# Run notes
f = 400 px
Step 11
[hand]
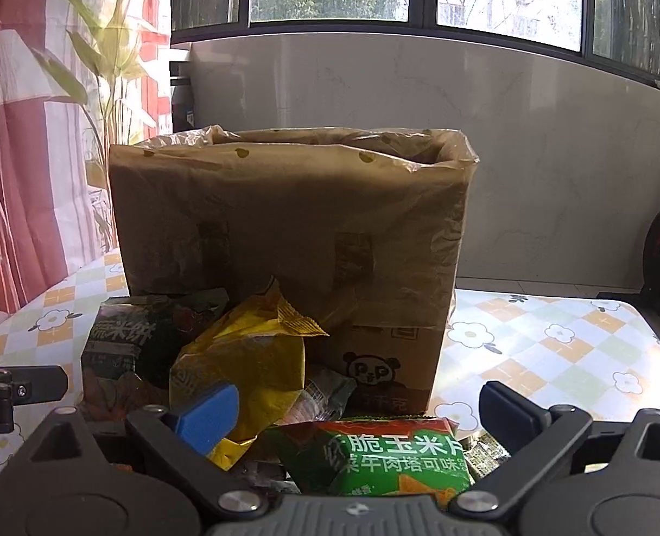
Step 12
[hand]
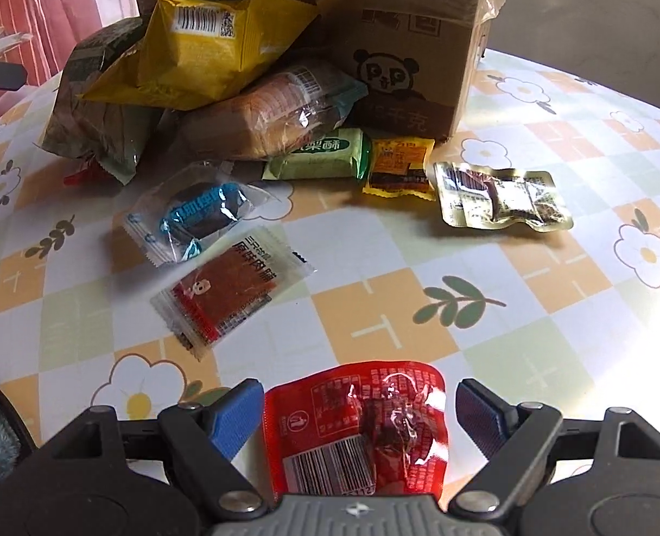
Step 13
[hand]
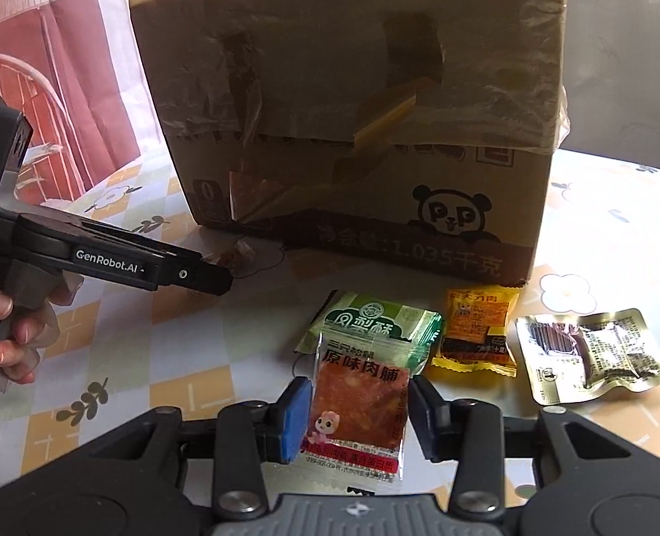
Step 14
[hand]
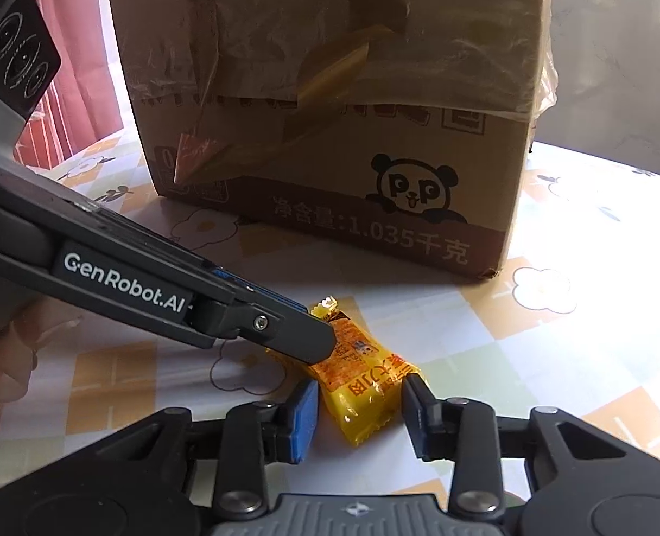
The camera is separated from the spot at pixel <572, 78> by 109.7cm.
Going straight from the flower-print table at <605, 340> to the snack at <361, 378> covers 13.4cm.
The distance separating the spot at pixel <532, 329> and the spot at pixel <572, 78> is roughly 135.4cm.
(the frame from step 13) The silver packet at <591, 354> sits 18.0cm from the camera.
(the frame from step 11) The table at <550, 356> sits 40.5cm from the camera.
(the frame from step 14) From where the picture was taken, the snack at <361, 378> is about 13.4cm away.
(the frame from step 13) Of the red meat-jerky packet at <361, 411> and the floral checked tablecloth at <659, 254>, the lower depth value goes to the red meat-jerky packet.
